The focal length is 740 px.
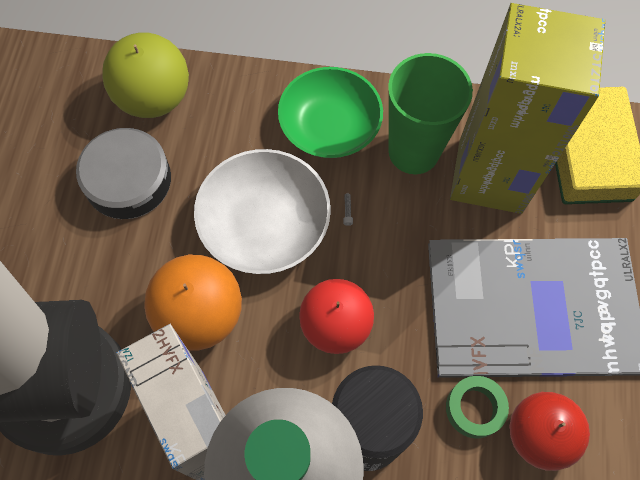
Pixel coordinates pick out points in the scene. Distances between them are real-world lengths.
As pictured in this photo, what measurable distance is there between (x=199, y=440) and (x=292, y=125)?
362 mm

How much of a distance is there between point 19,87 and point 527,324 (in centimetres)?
56.2

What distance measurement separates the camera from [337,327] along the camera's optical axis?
618 millimetres

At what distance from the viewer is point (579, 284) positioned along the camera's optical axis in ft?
2.240

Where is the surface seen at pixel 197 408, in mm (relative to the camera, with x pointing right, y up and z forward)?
(-81, -112, 488)

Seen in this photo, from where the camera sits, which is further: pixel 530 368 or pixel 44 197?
pixel 44 197

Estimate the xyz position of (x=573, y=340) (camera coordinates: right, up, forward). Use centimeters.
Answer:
(22.8, -9.0, 66.3)

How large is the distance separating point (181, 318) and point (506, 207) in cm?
32.8

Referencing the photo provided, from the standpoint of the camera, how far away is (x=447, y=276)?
685 millimetres

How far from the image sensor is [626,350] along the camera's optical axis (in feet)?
2.166

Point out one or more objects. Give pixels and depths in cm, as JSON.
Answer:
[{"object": "bowl", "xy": [262, 211], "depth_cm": 71.4}, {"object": "sponge", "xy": [602, 154], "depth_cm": 70.4}]

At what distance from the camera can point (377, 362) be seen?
0.665 metres

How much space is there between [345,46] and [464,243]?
1.118 m

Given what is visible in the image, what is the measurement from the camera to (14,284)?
0.466 meters

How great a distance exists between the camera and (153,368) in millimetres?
498

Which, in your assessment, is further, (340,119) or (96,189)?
(340,119)

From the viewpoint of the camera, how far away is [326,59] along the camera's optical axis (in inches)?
67.00
